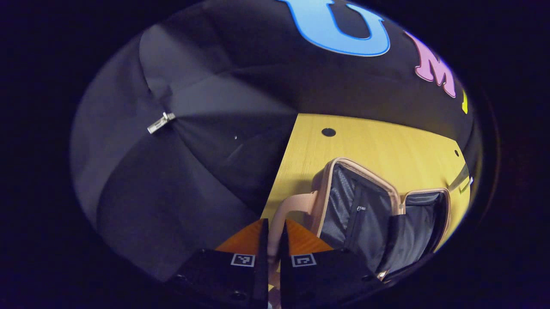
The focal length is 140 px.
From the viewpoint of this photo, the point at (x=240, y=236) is 8.7 centimeters away.
